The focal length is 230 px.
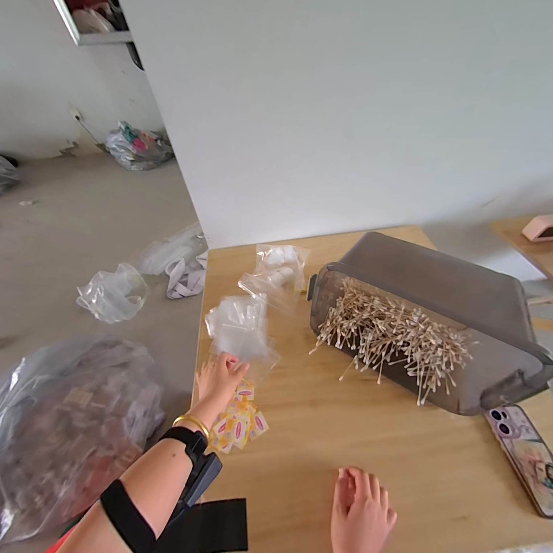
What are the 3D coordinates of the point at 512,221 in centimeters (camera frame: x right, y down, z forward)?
(84.5, -19.5, 83.2)

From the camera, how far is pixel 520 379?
0.360 m

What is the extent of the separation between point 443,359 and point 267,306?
1.429 ft

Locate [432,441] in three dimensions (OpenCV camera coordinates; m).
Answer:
(0.315, 0.333, 0.469)

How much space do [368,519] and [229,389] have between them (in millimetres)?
295

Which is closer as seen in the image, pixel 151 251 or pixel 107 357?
pixel 107 357

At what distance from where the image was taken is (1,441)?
0.753 m

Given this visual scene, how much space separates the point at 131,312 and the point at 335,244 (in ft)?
3.751

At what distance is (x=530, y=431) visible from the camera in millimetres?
456

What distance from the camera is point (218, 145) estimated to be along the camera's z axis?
699 mm

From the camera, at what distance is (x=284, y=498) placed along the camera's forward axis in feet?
1.381

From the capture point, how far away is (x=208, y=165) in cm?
70.5

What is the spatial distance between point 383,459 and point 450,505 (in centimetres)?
11.9

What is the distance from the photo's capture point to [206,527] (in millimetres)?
536

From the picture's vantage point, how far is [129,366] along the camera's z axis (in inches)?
39.64

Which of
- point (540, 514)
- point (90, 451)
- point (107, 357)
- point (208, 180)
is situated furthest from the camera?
point (107, 357)

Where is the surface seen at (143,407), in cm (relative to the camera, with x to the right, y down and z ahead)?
(-53.0, 52.2, 92.7)

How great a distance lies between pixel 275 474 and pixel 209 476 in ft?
0.498

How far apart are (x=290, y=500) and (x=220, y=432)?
0.575 feet

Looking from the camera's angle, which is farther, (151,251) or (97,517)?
(151,251)

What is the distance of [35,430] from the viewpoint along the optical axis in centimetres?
80.1

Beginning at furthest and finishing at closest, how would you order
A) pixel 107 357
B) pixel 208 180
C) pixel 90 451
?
pixel 107 357, pixel 90 451, pixel 208 180

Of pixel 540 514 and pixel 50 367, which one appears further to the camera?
pixel 50 367
